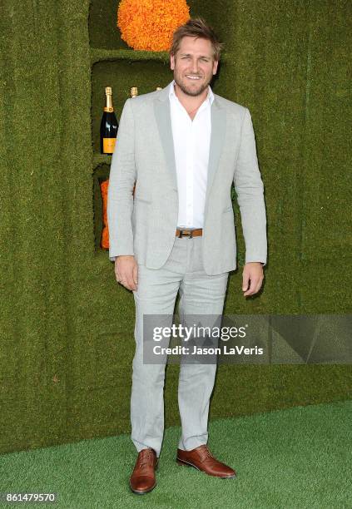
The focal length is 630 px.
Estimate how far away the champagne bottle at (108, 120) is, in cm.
312.9
